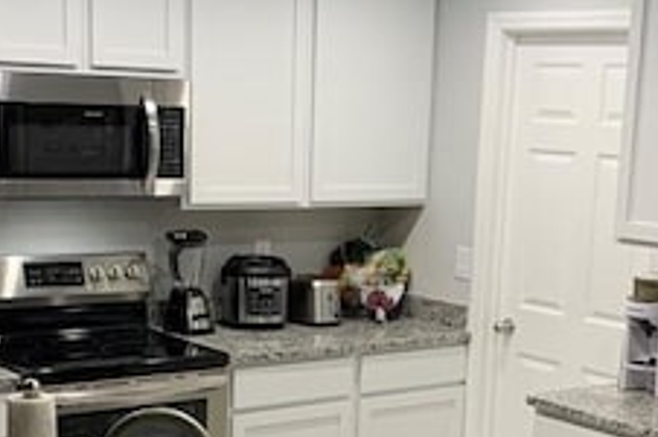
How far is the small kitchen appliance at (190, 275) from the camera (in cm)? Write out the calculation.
Edges: (183, 228), (188, 336)
Real size ~ 39.2 cm
Size in the image = sqrt((188 - 183)**2 + (336 - 228)**2) = 108 px
Focal length ~ 1450 px
Depth = focal length * real size / size in the image = 1450 * 39.2 / 108 = 526.3 cm
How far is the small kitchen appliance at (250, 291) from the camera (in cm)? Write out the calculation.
Edges: (255, 252), (255, 330)
Real size ~ 28.7 cm
Size in the image = 330 - 252 = 78 px
Depth = focal length * real size / size in the image = 1450 * 28.7 / 78 = 533.5 cm
